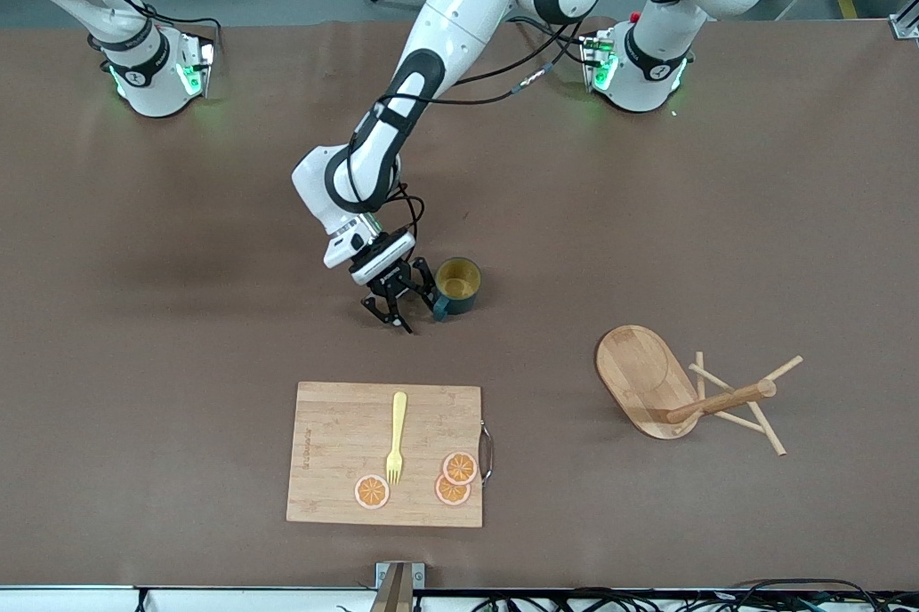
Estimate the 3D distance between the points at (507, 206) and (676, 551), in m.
0.69
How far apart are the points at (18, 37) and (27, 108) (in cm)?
21.1
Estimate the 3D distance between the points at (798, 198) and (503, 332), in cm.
68.3
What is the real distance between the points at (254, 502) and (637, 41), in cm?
112.8
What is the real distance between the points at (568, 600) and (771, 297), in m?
0.68
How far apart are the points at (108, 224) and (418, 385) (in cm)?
71.4
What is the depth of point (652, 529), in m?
0.98
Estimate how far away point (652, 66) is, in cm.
116.6
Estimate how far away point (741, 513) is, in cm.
99.1
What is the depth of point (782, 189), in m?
1.21
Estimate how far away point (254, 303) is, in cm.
113.6
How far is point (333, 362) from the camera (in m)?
1.09
